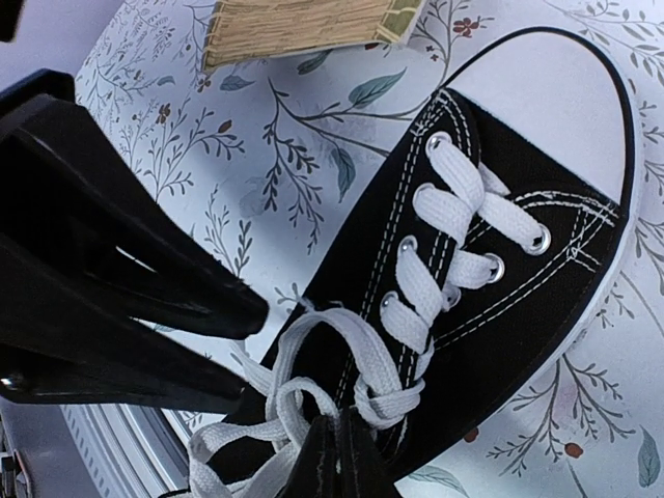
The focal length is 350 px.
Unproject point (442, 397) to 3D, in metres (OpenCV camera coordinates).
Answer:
(0.034, 0.047, 0.100)

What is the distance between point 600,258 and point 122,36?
0.506m

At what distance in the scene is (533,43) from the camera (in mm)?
91

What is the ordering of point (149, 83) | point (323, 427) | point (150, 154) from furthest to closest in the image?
1. point (149, 83)
2. point (150, 154)
3. point (323, 427)

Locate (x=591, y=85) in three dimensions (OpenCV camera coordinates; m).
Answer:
(0.080, -0.050, 0.081)

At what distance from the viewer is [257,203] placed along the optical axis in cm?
18.0

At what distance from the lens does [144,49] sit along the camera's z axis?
11.47 inches

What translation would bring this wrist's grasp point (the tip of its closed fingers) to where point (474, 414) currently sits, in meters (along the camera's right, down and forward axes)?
(0.042, -0.001, 0.002)

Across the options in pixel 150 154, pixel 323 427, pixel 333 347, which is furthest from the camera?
pixel 150 154

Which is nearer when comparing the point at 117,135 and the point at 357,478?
the point at 357,478

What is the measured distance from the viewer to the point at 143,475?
19.3cm

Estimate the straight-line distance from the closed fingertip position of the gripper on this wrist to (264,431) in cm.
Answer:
2.3

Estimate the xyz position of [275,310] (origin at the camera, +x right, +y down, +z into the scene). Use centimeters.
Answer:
(-2.7, 3.0, 16.4)

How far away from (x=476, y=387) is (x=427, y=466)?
5.2cm

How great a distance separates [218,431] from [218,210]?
12.8cm

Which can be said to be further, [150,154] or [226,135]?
[150,154]

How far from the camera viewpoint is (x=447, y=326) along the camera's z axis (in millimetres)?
103

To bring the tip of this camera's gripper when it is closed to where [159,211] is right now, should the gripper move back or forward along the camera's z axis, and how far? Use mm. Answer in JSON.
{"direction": "back", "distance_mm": 18}

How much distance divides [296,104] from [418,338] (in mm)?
143

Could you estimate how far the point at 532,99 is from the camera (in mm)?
89

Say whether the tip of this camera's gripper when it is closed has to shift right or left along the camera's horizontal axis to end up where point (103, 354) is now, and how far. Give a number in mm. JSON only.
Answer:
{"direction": "left", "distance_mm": 44}

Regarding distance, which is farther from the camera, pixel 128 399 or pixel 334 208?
pixel 334 208

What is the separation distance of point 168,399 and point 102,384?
2.1 cm

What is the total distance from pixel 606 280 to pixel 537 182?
0.124 feet

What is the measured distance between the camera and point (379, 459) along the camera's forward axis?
6.8 centimetres

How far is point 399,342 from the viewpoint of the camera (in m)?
0.090

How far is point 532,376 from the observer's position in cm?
9.2
